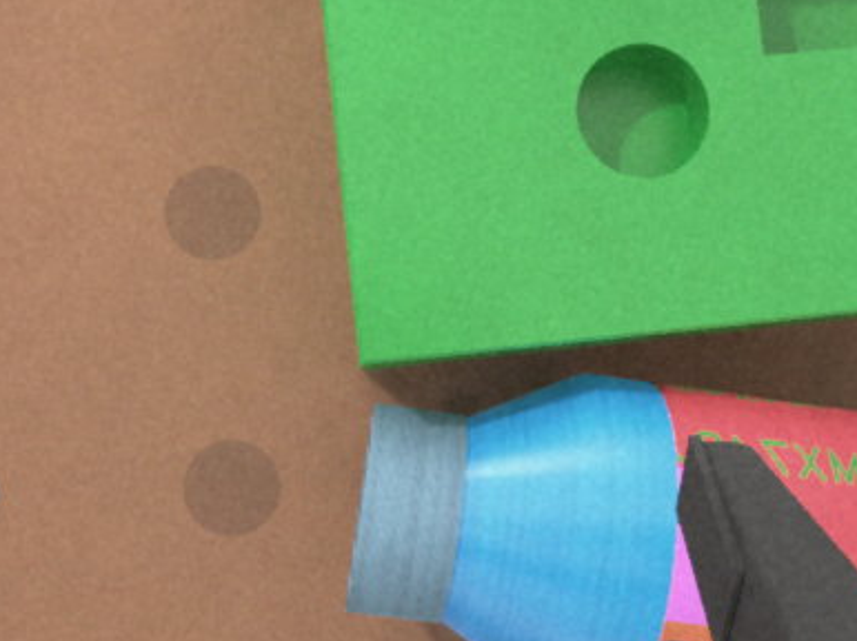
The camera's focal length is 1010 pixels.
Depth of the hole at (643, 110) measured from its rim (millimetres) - 9 mm
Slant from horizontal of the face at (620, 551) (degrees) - 2°
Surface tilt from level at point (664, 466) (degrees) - 31°
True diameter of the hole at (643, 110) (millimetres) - 18 mm
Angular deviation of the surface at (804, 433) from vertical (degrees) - 35°
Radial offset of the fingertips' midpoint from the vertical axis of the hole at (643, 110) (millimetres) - 59 mm
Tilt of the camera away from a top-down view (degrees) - 5°
